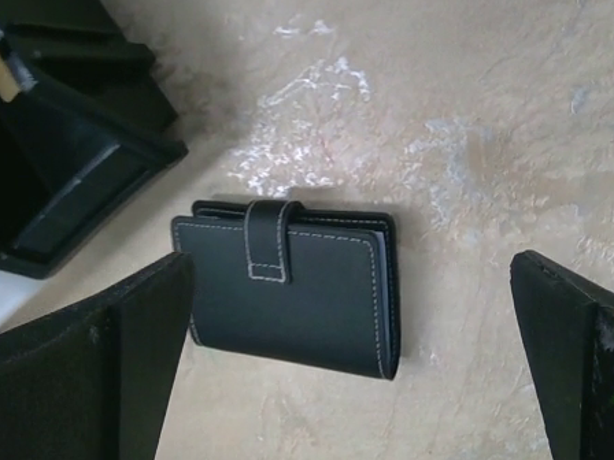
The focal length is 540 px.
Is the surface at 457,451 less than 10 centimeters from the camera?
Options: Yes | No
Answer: No
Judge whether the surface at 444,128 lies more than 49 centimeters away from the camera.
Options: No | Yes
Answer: No
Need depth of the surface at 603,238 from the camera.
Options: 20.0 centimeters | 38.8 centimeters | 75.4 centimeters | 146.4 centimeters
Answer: 20.0 centimeters
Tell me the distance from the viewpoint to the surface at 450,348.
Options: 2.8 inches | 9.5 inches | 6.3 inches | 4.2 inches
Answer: 9.5 inches
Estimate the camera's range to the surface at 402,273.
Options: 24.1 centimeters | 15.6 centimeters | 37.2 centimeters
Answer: 24.1 centimeters
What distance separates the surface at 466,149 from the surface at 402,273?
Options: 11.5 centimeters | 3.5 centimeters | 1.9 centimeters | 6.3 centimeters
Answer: 6.3 centimeters
